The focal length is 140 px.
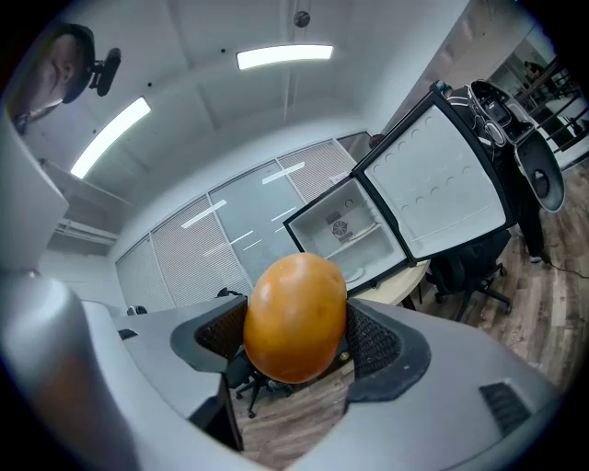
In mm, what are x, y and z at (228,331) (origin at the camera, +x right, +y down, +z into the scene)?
(-36, 53, 61)

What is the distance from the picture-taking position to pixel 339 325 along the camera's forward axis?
7.3cm

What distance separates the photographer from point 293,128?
2.089 metres

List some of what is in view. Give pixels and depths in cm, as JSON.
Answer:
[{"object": "orange fruit", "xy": [294, 316], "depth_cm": 6.5}]

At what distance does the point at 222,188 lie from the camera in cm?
173.6

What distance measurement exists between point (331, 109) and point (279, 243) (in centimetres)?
295.5

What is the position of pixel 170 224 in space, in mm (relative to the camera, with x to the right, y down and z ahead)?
(-1763, -112, 1569)

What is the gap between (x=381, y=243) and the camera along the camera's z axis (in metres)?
0.683

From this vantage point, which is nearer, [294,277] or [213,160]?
[294,277]

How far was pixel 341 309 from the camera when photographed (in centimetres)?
7.7

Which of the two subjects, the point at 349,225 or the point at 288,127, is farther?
the point at 288,127

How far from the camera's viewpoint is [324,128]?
2.146 meters

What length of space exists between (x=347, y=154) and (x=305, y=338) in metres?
2.560

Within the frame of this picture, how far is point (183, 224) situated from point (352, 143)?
3176mm

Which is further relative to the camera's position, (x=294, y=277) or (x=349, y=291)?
(x=349, y=291)

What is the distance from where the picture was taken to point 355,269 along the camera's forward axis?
27.48 inches

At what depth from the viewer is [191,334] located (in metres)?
0.037

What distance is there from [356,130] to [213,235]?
306.5 cm
